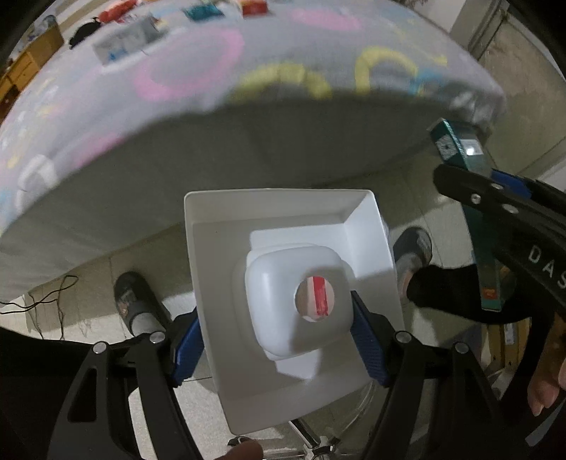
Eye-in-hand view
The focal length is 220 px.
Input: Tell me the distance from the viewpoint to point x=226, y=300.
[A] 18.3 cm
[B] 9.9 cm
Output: [B]
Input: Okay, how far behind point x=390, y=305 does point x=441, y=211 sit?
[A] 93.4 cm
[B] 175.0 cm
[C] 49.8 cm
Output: [C]
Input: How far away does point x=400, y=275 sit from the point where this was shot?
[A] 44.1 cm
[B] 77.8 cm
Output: [A]
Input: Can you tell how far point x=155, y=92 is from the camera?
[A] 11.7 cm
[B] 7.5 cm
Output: [A]
